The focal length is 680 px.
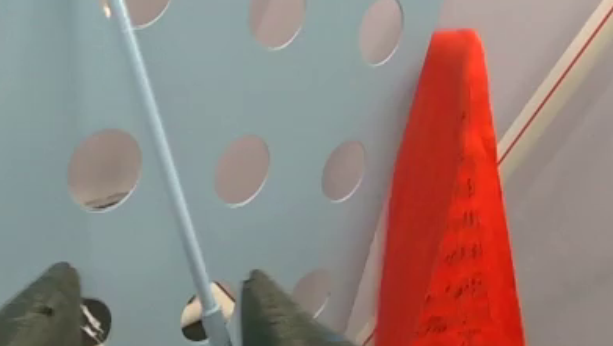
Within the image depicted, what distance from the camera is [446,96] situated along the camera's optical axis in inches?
9.02

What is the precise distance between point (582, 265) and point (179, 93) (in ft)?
2.267

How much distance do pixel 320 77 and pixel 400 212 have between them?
0.219 ft

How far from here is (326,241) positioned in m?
0.225

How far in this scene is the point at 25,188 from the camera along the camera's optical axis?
0.140 m

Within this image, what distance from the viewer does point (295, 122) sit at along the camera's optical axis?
0.197 meters

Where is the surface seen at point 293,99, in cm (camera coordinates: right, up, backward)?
(-0.4, 2.0, -19.4)

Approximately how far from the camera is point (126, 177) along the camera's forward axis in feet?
0.522

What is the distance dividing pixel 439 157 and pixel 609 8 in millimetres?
552

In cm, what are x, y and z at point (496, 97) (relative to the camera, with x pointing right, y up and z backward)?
(19.8, 8.0, -78.4)

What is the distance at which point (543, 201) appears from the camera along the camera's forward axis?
77.7 cm

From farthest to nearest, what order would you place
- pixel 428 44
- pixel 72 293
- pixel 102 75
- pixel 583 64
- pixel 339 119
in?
pixel 583 64 > pixel 428 44 > pixel 339 119 > pixel 102 75 > pixel 72 293

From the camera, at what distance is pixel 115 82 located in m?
0.149

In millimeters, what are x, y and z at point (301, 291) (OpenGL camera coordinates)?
(-2, -39, -224)

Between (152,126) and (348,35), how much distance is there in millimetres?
70

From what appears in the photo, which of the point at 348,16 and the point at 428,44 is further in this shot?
the point at 428,44

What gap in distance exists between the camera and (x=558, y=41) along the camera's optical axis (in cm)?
74.0

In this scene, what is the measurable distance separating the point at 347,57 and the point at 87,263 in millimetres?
97

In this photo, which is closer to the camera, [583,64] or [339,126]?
[339,126]

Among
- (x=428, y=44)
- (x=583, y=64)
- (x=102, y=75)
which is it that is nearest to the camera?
(x=102, y=75)

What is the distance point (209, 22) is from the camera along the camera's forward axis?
6.44 inches

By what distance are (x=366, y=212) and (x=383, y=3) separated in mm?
69

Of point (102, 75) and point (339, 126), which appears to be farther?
point (339, 126)
